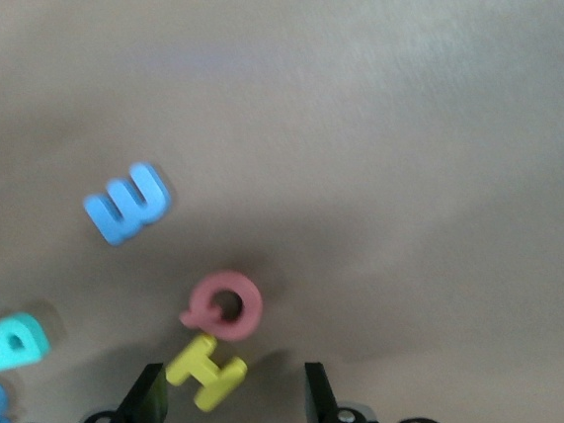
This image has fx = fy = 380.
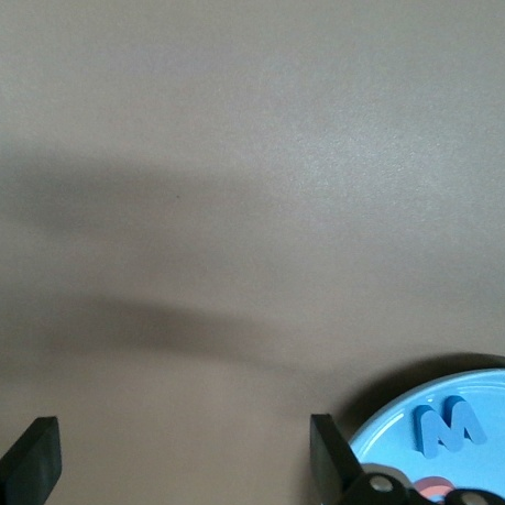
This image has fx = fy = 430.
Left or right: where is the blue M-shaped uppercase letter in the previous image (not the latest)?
Left.
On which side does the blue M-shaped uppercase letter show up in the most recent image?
Right.
